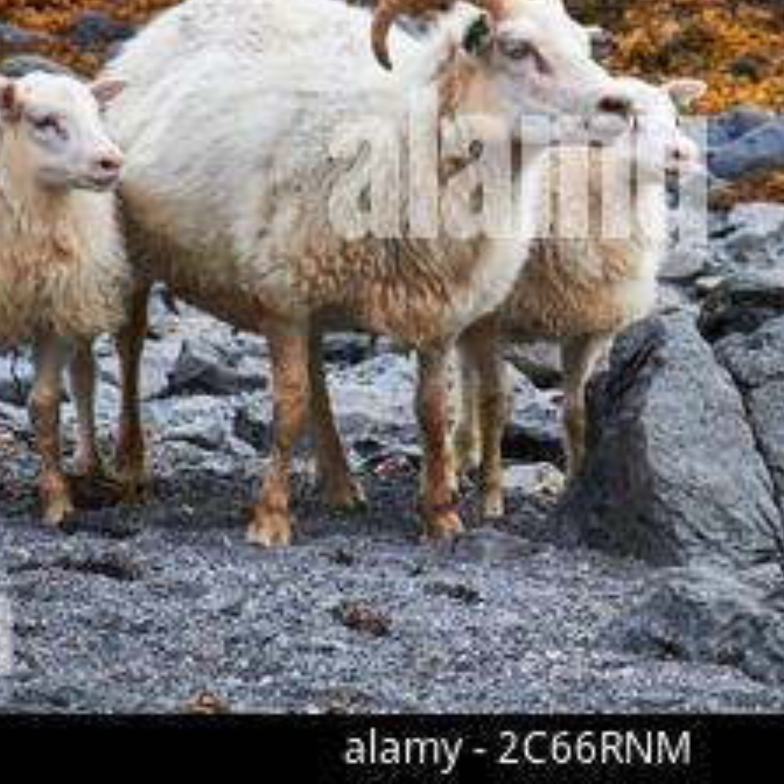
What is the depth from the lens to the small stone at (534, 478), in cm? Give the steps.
Edges: (502, 480), (565, 480)
Physical size across the line of sight ≈ 28.8 cm
Apparent size = 565 - 502 = 63 px
Focal length ≈ 2290 px
Depth = focal length × physical size / apparent size = 2290 × 28.8 / 63 = 1046.9 cm
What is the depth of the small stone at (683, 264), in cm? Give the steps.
Edges: (662, 264), (710, 264)
Physical size across the line of sight ≈ 30.2 cm
Apparent size = 710 - 662 = 48 px
Depth = focal length × physical size / apparent size = 2290 × 30.2 / 48 = 1440.8 cm
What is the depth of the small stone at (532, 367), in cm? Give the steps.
Edges: (507, 356), (560, 356)
Physical size across the line of sight ≈ 28.9 cm
Apparent size = 560 - 507 = 53 px
Depth = focal length × physical size / apparent size = 2290 × 28.9 / 53 = 1248.7 cm
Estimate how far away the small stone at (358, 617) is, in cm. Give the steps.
Edges: (332, 611), (390, 627)
Physical size across the line of sight ≈ 20.1 cm
Apparent size = √((390 - 332)² + (627 - 611)²) = 60 px
Depth = focal length × physical size / apparent size = 2290 × 20.1 / 60 = 767.1 cm
